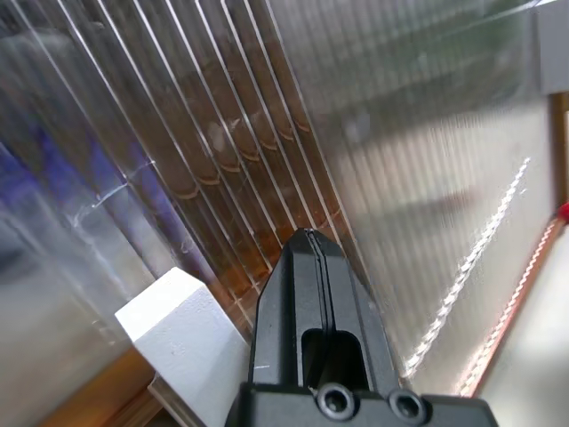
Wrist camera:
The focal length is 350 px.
Looking at the spot at x=465, y=411 and the spot at x=212, y=51, the camera sits closer to the spot at x=465, y=411.
The range offset of the spot at x=513, y=356 beyond the spot at x=117, y=396 is 10.5 cm.
The picture puts the spot at x=376, y=331 at a depth of 7.4 cm.
